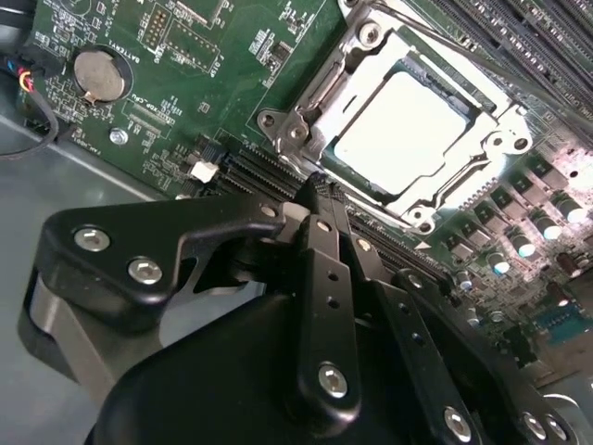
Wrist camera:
Q: How far off is the spot at pixel (149, 427) from whoever took this picture?
A) 5.0 centimetres B) 3.5 centimetres
A: A) 5.0 centimetres
Q: Any idea how far the spot at pixel (224, 379) is from the spot at pixel (149, 427)?
A) 13.4 centimetres B) 1.4 centimetres C) 6.4 centimetres D) 3.0 centimetres
A: B) 1.4 centimetres
Q: Based on this photo, what's the distance between the spot at pixel (306, 214) and the spot at pixel (456, 298)?
A) 22.0 centimetres B) 11.1 centimetres
A: B) 11.1 centimetres
Q: Estimate how far the spot at pixel (321, 52) lies from the spot at pixel (319, 159) in the physical scene.
A) 8.5 centimetres B) 16.7 centimetres C) 32.9 centimetres D) 4.3 centimetres
A: D) 4.3 centimetres
Q: What's the depth of the spot at pixel (456, 298) in this frame?
A) 34.9 centimetres B) 19.2 centimetres
A: B) 19.2 centimetres
Q: How much distance separates the camera from the spot at pixel (224, 379)?
A) 6.2 centimetres B) 12.3 centimetres C) 3.1 centimetres
A: A) 6.2 centimetres
Q: i need the depth for the spot at pixel (467, 91)
A) 14.5 centimetres B) 6.6 centimetres
A: A) 14.5 centimetres
